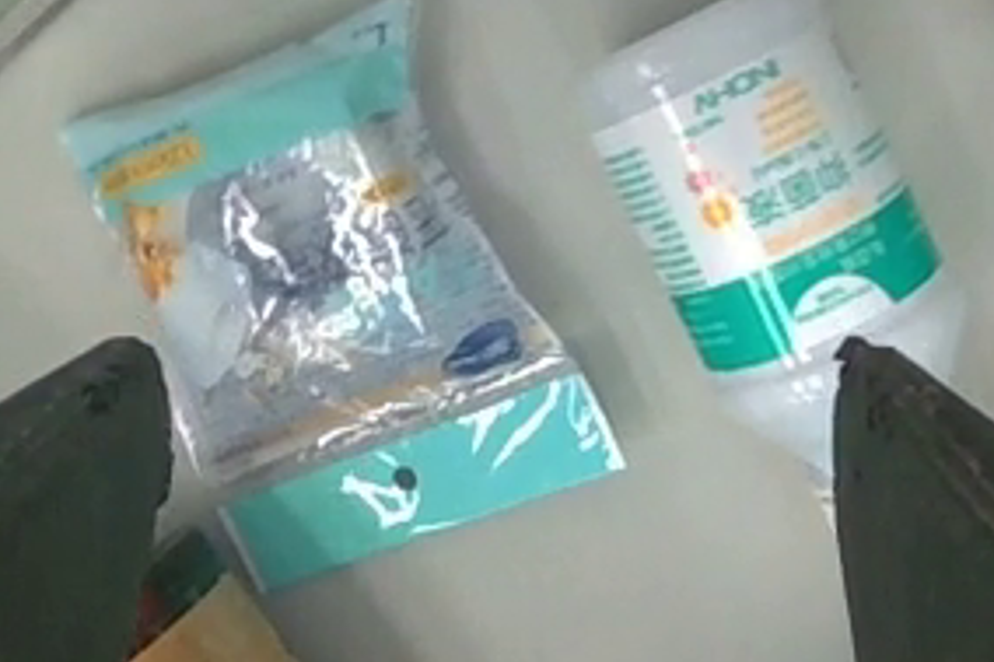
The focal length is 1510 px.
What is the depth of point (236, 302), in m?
0.272
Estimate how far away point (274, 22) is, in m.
0.281
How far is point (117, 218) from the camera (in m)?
0.273
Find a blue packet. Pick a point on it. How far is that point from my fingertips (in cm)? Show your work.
Where the fingertips would meet: at (481, 380), depth ≈ 14.9 cm
Blue packet: at (386, 408), depth ≈ 27.5 cm
Forward = object depth - fingertip depth = 27.5 - 14.9 = 12.6 cm
Right of the fingertips ≈ -2.2 cm
Down from the fingertips ≈ 2.0 cm
Straight-line distance = √(forward² + right² + down²) = √(12.6² + (-2.2)² + 2.0²) = 12.9 cm
